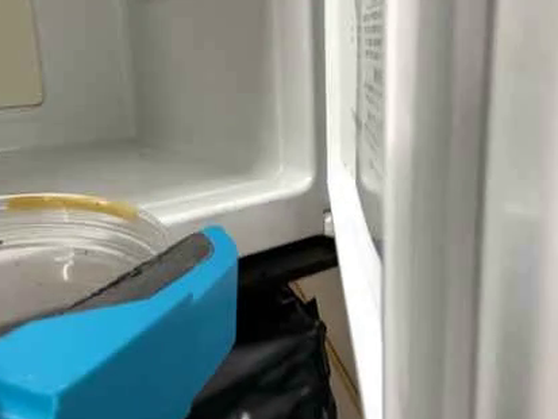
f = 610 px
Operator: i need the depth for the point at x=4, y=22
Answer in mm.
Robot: Approximately 480 millimeters.
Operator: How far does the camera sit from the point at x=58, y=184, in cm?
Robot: Approximately 41.9 centimeters.
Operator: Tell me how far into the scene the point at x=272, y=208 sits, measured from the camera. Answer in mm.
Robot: Approximately 364 millimeters.
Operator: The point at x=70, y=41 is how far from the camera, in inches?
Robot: Approximately 20.2 inches.
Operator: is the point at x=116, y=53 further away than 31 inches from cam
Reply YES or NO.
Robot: NO.
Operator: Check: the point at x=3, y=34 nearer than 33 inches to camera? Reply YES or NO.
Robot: YES.
